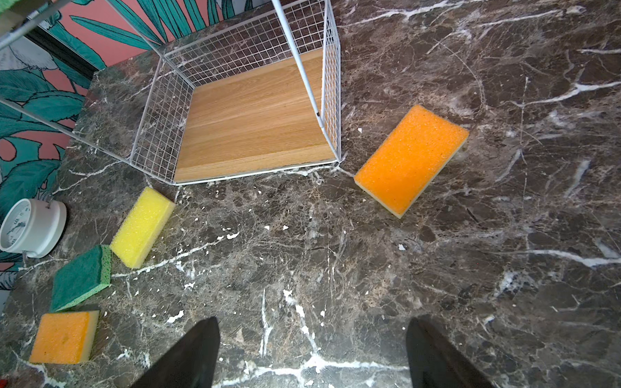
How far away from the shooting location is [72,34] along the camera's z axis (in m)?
0.618

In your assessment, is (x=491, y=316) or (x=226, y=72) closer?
(x=491, y=316)

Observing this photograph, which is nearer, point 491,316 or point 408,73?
point 491,316

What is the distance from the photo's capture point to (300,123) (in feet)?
1.149

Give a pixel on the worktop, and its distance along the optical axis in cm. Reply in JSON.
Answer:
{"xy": [340, 253], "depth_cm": 28.3}

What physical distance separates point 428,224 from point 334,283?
124 mm

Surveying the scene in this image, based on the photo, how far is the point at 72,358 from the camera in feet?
1.149

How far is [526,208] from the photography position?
0.773 ft

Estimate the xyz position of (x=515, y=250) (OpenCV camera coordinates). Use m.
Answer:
(0.201, 0.052, 0.227)

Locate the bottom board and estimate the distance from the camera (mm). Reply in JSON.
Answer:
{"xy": [255, 121], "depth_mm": 383}

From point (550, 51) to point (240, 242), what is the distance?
1.461ft

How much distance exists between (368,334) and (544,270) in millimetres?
176

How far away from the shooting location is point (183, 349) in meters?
0.073

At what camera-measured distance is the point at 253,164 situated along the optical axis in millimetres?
355

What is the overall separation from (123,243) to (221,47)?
0.409 m

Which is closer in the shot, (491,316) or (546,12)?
(491,316)

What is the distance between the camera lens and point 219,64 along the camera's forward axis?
48.7 centimetres

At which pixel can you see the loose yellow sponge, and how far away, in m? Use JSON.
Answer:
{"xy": [143, 227], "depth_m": 0.385}

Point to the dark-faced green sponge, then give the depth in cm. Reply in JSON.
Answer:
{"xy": [80, 277], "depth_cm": 40.0}

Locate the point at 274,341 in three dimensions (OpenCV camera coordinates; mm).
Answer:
(-43, 166, 277)

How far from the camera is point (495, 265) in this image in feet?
0.751
